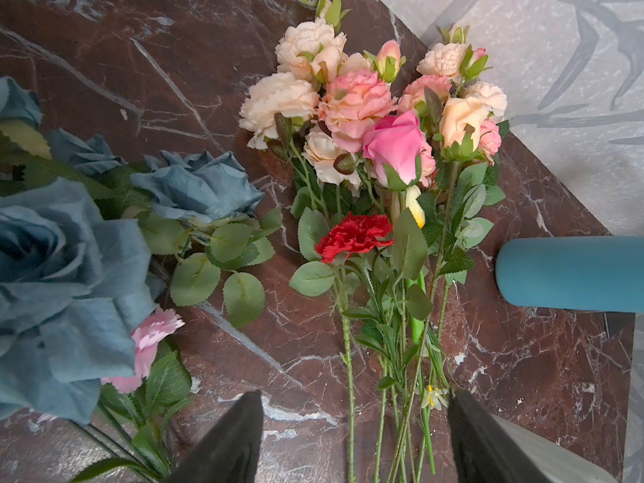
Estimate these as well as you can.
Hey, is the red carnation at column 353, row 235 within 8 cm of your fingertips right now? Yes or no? No
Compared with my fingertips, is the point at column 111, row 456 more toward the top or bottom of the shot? Bottom
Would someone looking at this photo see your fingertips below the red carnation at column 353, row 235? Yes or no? Yes
